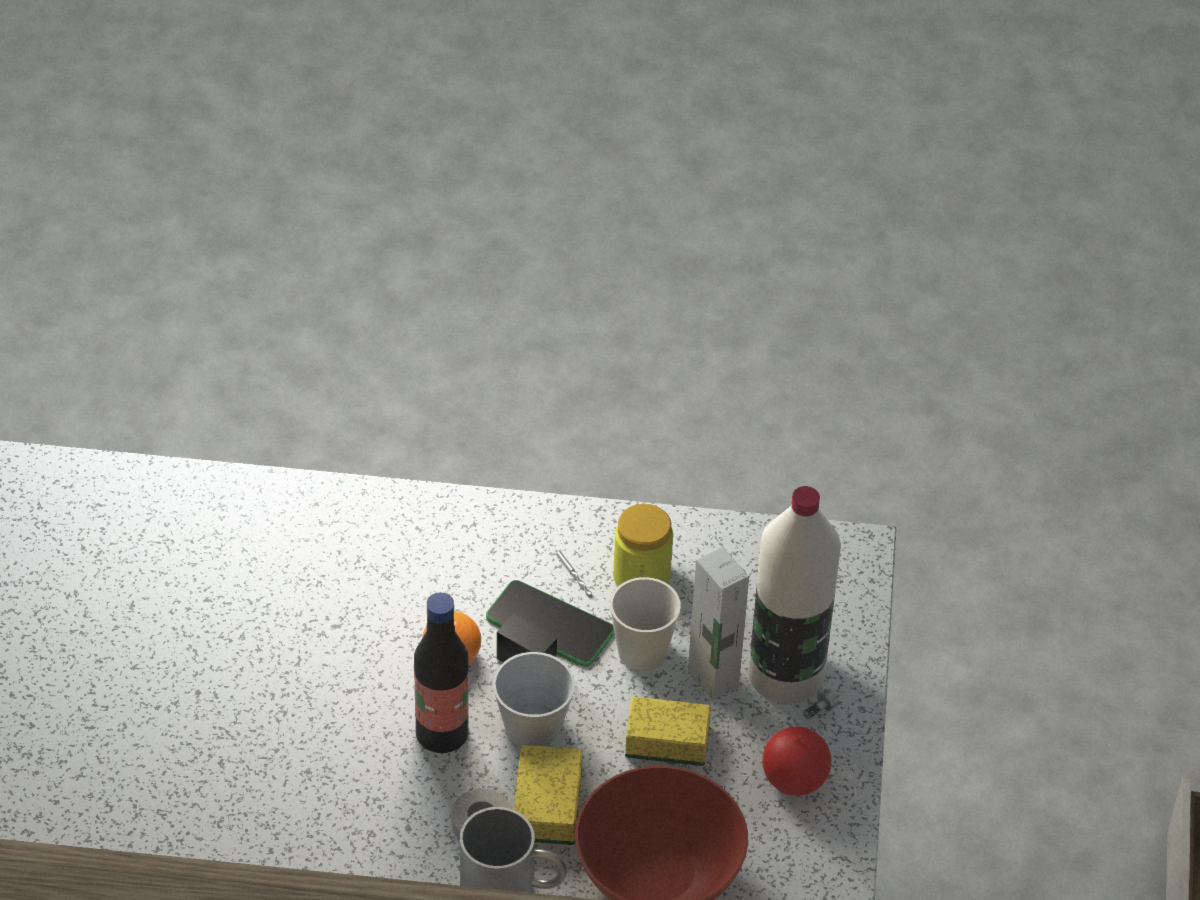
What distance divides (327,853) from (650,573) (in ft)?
1.684

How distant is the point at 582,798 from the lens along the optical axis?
12.184ft

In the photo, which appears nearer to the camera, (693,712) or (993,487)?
(693,712)

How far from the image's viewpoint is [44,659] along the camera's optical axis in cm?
382.4

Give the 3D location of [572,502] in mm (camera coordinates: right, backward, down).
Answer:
(-33, -4004, 63)

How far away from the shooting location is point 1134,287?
202.97 inches

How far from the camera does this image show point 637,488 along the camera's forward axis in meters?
4.853

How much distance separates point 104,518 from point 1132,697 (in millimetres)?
1504

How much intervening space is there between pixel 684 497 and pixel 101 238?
3.384 ft

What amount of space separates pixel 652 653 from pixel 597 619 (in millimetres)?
100

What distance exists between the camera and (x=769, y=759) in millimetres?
3691

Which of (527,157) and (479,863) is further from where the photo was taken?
(527,157)

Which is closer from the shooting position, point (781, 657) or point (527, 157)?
point (781, 657)

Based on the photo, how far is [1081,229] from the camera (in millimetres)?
5238

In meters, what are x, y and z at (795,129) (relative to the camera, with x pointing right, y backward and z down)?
(0.315, -5.374, -0.517)

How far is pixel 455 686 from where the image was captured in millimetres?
3667

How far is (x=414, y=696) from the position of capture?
3802 mm
